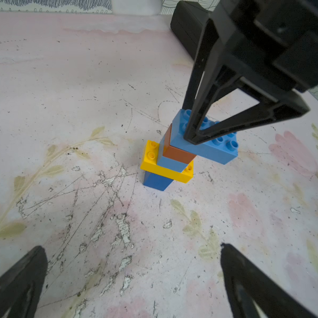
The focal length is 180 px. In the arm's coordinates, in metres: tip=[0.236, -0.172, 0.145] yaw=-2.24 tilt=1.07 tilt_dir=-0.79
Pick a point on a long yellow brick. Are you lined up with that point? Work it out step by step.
Long yellow brick: pixel (151, 154)
Going straight down, the gripper lands at: (109, 268)
Gap right in the image ≈ 0.036 m
Gap up in the image ≈ 0.110 m
Image right, in the arm's axes = (cos(yaw), sin(yaw)) = (cos(-2.24), sin(-2.24)) = (-0.620, -0.784)
Image up, in the arm's axes = (-sin(yaw), cos(yaw)) = (0.784, -0.620)
Move = gap right · image right + gap up · image up = 0.036 · (-0.620, -0.784) + 0.110 · (0.784, -0.620) = (0.064, -0.096) m
Target = tip + move = (0.236, -0.172) + (0.064, -0.096) = (0.300, -0.268) m
Length of the move = √(0.064² + (-0.096)²) = 0.115 m
Lined up (within 0.02 m)? 0.115 ≥ 0.02, so no
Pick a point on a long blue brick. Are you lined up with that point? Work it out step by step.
Long blue brick: pixel (213, 148)
Going straight down, the gripper lands at: (109, 268)
Gap right in the image ≈ 0.081 m
Gap up in the image ≈ 0.087 m
Image right, in the arm's axes = (cos(yaw), sin(yaw)) = (cos(-2.24), sin(-2.24)) = (-0.620, -0.784)
Image up, in the arm's axes = (-sin(yaw), cos(yaw)) = (0.784, -0.620)
Move = gap right · image right + gap up · image up = 0.081 · (-0.620, -0.784) + 0.087 · (0.784, -0.620) = (0.018, -0.117) m
Target = tip + move = (0.236, -0.172) + (0.018, -0.117) = (0.254, -0.289) m
Length of the move = √(0.018² + (-0.117)²) = 0.118 m
Lined up (within 0.02 m)? 0.118 ≥ 0.02, so no
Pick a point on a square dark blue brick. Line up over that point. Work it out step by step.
Square dark blue brick: pixel (157, 182)
Going straight down, the gripper lands at: (109, 268)
Gap right in the image ≈ 0.057 m
Gap up in the image ≈ 0.094 m
Image right, in the arm's axes = (cos(yaw), sin(yaw)) = (cos(-2.24), sin(-2.24)) = (-0.620, -0.784)
Image up, in the arm's axes = (-sin(yaw), cos(yaw)) = (0.784, -0.620)
Move = gap right · image right + gap up · image up = 0.057 · (-0.620, -0.784) + 0.094 · (0.784, -0.620) = (0.038, -0.103) m
Target = tip + move = (0.236, -0.172) + (0.038, -0.103) = (0.274, -0.275) m
Length of the move = √(0.038² + (-0.103)²) = 0.110 m
Already lined up (within 0.02 m)? 0.110 ≥ 0.02, so no
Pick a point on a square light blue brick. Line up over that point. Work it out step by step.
Square light blue brick: pixel (171, 163)
Going straight down, the gripper lands at: (109, 268)
Gap right in the image ≈ 0.057 m
Gap up in the image ≈ 0.094 m
Image right, in the arm's axes = (cos(yaw), sin(yaw)) = (cos(-2.24), sin(-2.24)) = (-0.620, -0.784)
Image up, in the arm's axes = (-sin(yaw), cos(yaw)) = (0.784, -0.620)
Move = gap right · image right + gap up · image up = 0.057 · (-0.620, -0.784) + 0.094 · (0.784, -0.620) = (0.038, -0.103) m
Target = tip + move = (0.236, -0.172) + (0.038, -0.103) = (0.274, -0.275) m
Length of the move = √(0.038² + (-0.103)²) = 0.110 m
Already lined up (within 0.02 m)? 0.110 ≥ 0.02, so no
